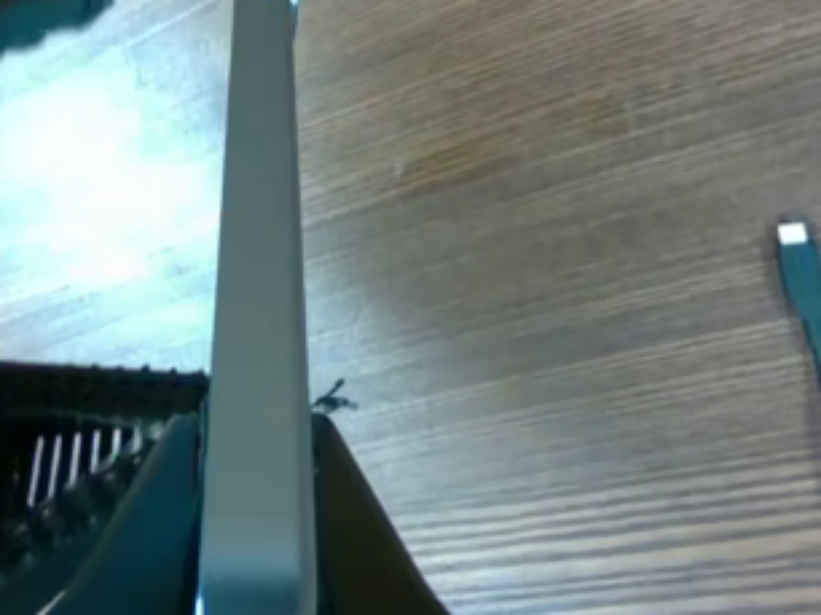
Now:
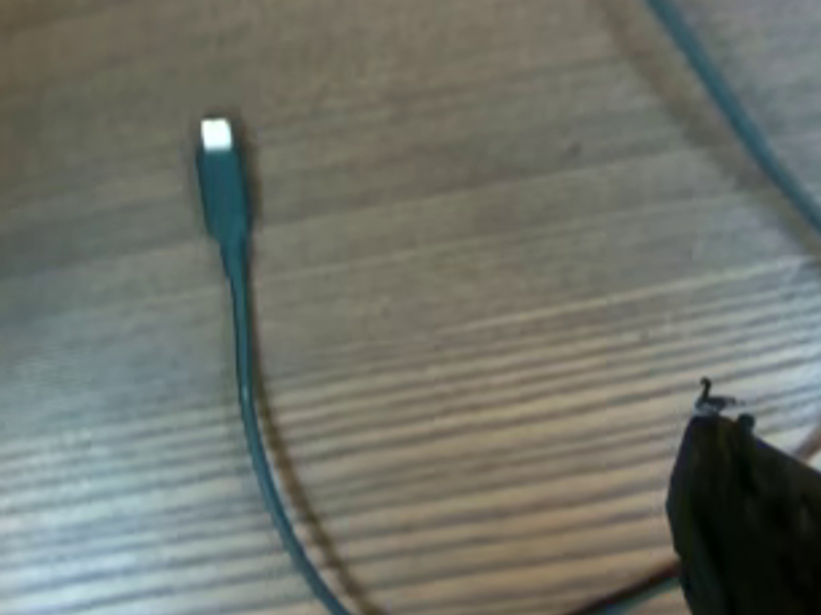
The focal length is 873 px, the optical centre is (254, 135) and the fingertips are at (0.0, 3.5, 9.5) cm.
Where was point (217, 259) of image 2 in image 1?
[799, 334]
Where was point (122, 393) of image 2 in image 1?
[716, 449]
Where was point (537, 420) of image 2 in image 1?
out of view
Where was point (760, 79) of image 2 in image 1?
out of view
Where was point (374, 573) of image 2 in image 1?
out of view
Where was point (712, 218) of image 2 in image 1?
out of view
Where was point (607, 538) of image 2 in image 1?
out of view
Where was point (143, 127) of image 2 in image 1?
[725, 231]
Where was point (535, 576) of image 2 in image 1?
out of view
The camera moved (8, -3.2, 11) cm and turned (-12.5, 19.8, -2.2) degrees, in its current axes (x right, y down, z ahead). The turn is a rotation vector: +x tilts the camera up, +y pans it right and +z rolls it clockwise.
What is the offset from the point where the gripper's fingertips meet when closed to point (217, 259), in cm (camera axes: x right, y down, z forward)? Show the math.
Match in image 1: (799, 334)
Lens distortion: small
Without the rotation = (799, 334) rotated by (12.5, -19.8, 2.2) degrees = (431, 138)
Shift in x = 431 − 217 = 214 px
Pixels from centre = 431 − 254 = 177 px
Depth = (focal length × move right − pixels from centre × move ahead) ÷ shift = (873 × 8 − 177 × 11) ÷ 214 = (6984 − 1947) ÷ 214 = 5037 ÷ 214 = 23.5 cm
Right of the camera = (x − centre x) × depth ÷ focal length = (217 − 254) × 23.5 ÷ 873 = -1.0 cm
Down from the camera = (y − centre y) × depth ÷ focal length = (259 − 135) × 23.5 ÷ 873 = 3.3 cm
Offset = (right, down, depth) − fingertips = (-1.0, 3.3, 23.5) − (0.0, 3.5, 9.5) = (-1.0, -0.2, 14.0) cm
Is that point where the fingertips would close? no
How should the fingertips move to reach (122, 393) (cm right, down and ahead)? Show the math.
Match in image 1: (716, 449)
Lens distortion: small
Without the rotation = (716, 449) rotated by (12.5, -19.8, 2.2) degrees = (358, 234)
Shift in x = 358 − 122 = 236 px
Pixels from centre = 358 − 254 = 104 px
Depth = (focal length × move right − pixels from centre × move ahead) ÷ shift = (873 × 8 − 104 × 11) ÷ 236 = (6984 − 1144) ÷ 236 = 5840 ÷ 236 = 24.7 cm
Right of the camera = (x − centre x) × depth ÷ focal length = (122 − 254) × 24.7 ÷ 873 = -3.7 cm
Down from the camera = (y − centre y) × depth ÷ focal length = (393 − 135) × 24.7 ÷ 873 = 7.3 cm
Offset = (right, down, depth) − fingertips = (-3.7, 7.3, 24.7) − (0.0, 3.5, 9.5) = (-3.7, 3.8, 15.2) cm
Is that point where the fingertips would close? no
